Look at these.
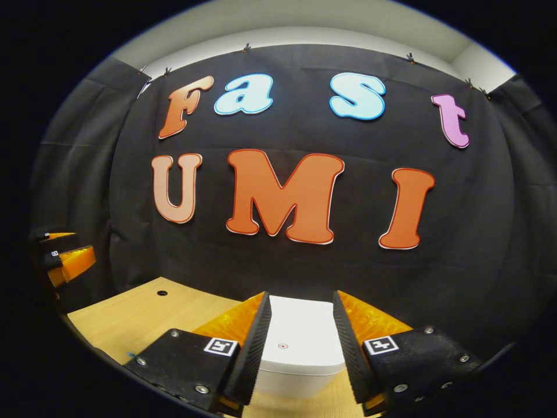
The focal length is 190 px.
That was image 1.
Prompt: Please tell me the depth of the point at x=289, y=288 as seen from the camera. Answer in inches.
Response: 24.8 inches

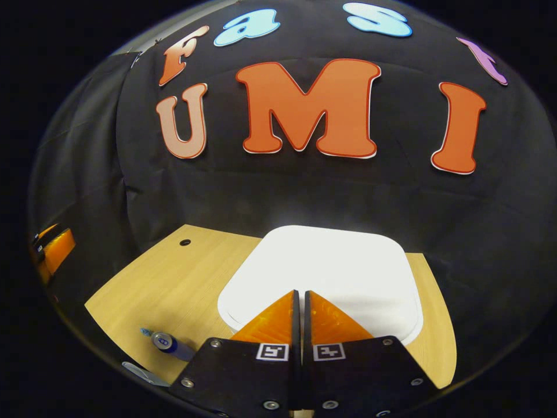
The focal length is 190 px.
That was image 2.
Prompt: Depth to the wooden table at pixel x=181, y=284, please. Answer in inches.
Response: 21.0 inches

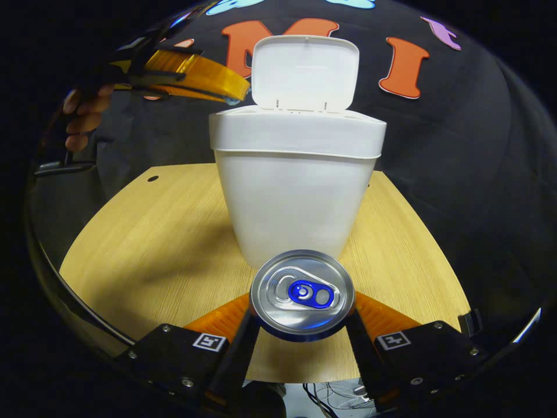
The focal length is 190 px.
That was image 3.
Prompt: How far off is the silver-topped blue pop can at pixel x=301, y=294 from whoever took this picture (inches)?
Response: 4.1 inches

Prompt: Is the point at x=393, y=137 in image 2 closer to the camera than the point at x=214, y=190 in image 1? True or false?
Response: True

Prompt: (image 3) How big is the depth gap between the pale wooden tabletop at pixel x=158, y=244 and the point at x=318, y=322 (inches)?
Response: 11.4 inches

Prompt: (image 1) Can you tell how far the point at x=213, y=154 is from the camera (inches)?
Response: 23.9 inches

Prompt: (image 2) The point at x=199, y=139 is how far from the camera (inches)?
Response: 22.3 inches

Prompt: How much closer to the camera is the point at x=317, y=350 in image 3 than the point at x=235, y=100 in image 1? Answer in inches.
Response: 14.4 inches

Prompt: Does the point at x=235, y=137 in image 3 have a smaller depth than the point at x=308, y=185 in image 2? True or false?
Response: True

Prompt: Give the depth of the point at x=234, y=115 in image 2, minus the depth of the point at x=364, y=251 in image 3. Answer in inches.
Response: 4.6 inches

